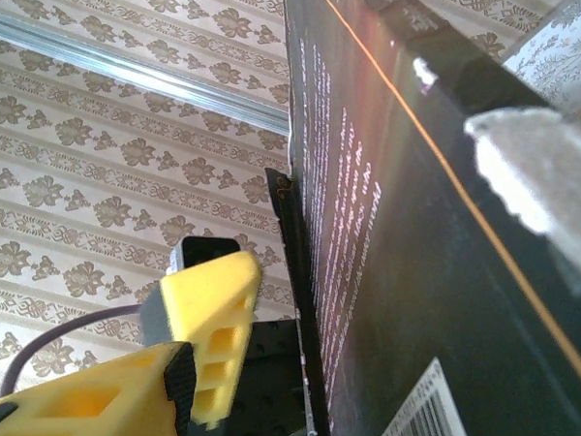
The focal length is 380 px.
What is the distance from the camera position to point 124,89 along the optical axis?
2.765 feet

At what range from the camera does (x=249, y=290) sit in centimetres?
13.4

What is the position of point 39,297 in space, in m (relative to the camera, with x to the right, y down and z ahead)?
(-0.460, 0.146, 0.687)

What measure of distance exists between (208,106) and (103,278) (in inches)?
17.24

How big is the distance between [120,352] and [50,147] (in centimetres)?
43.7

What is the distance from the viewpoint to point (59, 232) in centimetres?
72.7

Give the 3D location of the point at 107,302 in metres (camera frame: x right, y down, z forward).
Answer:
(-0.345, 0.160, 0.713)

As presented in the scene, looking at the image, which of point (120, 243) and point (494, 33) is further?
point (120, 243)

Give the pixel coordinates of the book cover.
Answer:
(413, 271)

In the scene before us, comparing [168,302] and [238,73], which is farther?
[238,73]

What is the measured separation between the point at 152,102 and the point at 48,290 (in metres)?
0.447

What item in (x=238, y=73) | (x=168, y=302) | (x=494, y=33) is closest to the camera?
(x=168, y=302)

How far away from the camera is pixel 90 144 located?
31.11 inches

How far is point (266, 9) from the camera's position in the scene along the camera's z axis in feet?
2.094

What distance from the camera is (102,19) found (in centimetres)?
74.0

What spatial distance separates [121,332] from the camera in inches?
27.78

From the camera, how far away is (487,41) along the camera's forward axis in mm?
598

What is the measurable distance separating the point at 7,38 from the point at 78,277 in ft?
1.771
